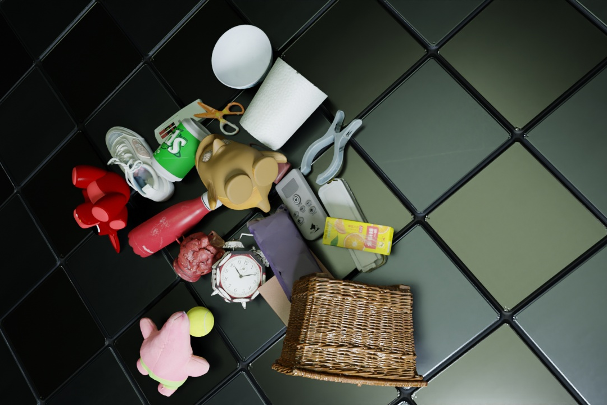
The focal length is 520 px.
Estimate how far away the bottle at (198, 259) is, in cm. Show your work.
Edges: (214, 231), (181, 277)
True size across the line of sight: about 12.7 cm
Size in pixels = sqrt((214 - 181)^2 + (277 - 231)^2) = 57 px
Distance from the camera = focal length * true size / size in pixels = 520 * 12.7 / 57 = 115.9 cm
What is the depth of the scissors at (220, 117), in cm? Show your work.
Edges: (194, 114), (242, 114)
True size across the line of sight: about 11.4 cm
Size in pixels = 242 - 194 = 48 px
Distance from the camera = focal length * true size / size in pixels = 520 * 11.4 / 48 = 123.5 cm
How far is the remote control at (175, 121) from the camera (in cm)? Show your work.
Edges: (154, 137), (202, 108)
True size across the line of sight: about 13.5 cm
Size in pixels = sqrt((202 - 154)^2 + (137 - 108)^2) = 56 px
Distance from the camera = focal length * true size / size in pixels = 520 * 13.5 / 56 = 125.4 cm
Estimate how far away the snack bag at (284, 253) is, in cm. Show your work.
Edges: (248, 223), (290, 298)
True size across the line of sight: about 18.0 cm
Size in pixels = sqrt((290 - 248)^2 + (298 - 223)^2) = 86 px
Distance from the camera = focal length * true size / size in pixels = 520 * 18.0 / 86 = 108.8 cm
